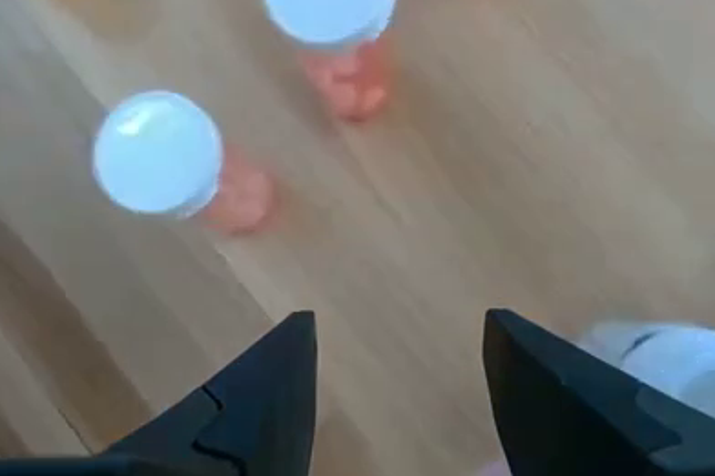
### Before approaching the pale bottle at column 699, row 382, how far must I move horizontally and vertically to be lined up? Report lengths in meters. Roughly is fine. Use a full sentence.
To aim the arm at the pale bottle at column 699, row 382, jog it 0.05 m right and 0.01 m down.

